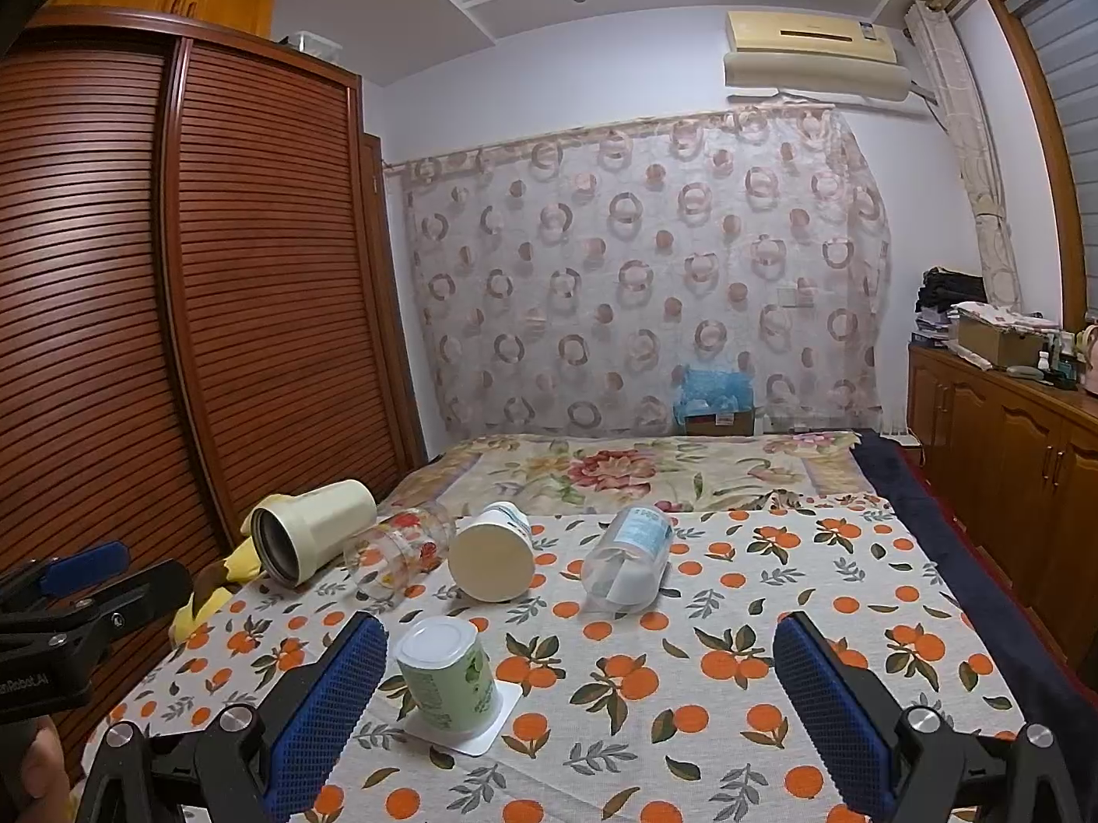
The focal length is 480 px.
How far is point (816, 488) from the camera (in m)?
1.099
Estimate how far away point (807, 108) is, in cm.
149.4
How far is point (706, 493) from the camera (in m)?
1.159
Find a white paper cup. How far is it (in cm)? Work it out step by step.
Location: (493, 551)
Opposite edges: (450, 551), (533, 551)
Span in pixels = 533 - 450 = 83 px
Real span ≈ 6.8 cm
Depth = focal length · real span / span in pixels = 480 · 6.8 / 83 = 39.3 cm
